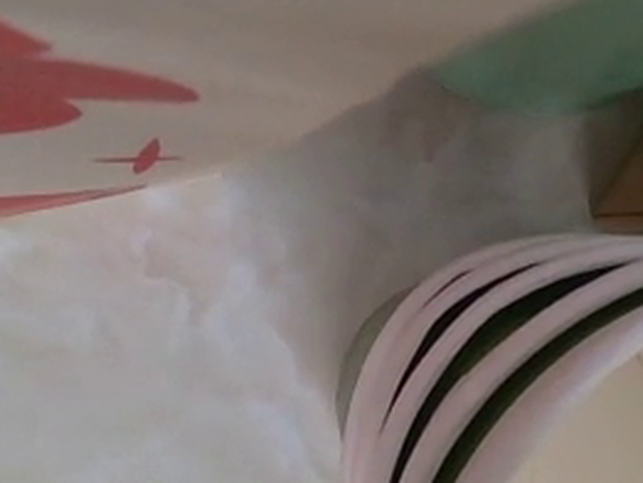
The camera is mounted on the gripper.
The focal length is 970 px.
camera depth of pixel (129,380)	10.2 in.
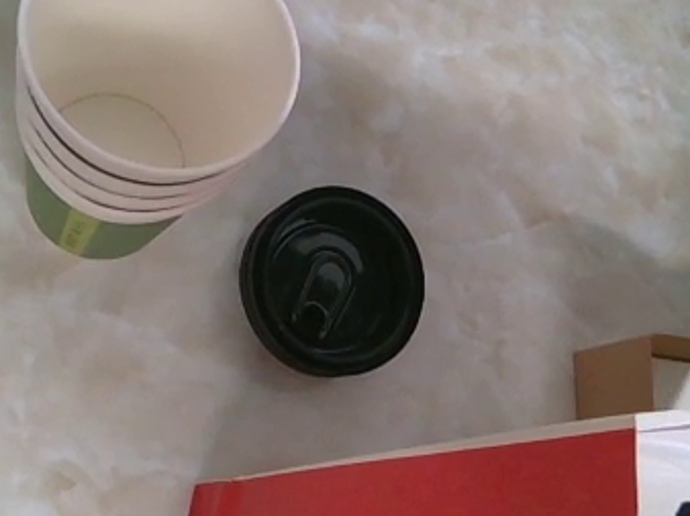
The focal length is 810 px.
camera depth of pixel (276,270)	14.9 in.
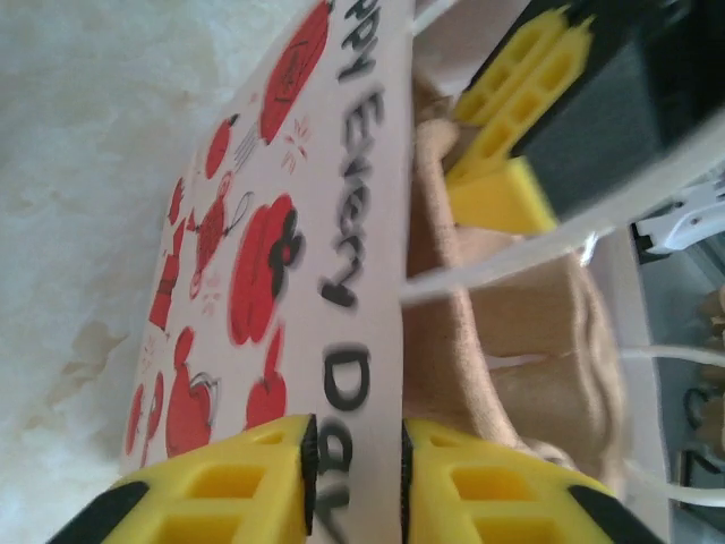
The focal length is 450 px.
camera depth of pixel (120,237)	12.8 in.
